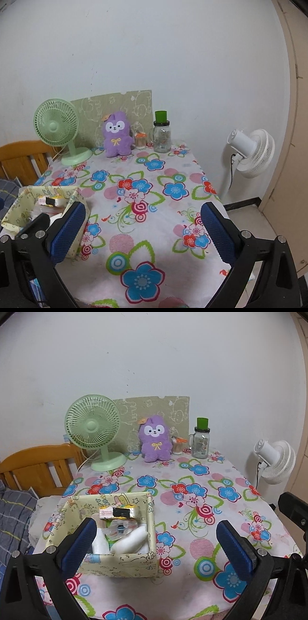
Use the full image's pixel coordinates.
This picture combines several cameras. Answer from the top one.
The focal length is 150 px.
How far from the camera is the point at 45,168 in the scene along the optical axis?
2.498 ft

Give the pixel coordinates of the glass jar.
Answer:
(162, 136)

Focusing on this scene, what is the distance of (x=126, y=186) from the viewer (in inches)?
18.28

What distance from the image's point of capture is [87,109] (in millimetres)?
683

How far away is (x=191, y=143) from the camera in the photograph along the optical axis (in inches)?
32.18

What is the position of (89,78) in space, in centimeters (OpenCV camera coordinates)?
(-31.8, -38.6, 61.3)

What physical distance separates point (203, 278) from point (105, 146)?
62.2 cm

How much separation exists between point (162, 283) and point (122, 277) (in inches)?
3.08

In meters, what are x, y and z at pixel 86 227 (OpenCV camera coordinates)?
(-0.173, 0.188, 0.312)

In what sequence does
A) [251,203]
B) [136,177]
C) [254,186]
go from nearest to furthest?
[136,177]
[254,186]
[251,203]

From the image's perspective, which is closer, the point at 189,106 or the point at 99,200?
the point at 99,200

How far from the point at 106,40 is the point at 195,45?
446 millimetres

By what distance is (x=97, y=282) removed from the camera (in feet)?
0.60

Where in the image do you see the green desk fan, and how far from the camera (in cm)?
(58, 132), 49.8 cm

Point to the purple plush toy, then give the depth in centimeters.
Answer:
[116, 137], 64.0 centimeters

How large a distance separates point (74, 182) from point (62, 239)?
0.49 m

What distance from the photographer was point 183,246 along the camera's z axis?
0.27 metres

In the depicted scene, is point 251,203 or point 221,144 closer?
point 221,144

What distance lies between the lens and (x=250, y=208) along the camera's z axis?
1.15 metres

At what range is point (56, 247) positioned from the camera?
5.4 cm
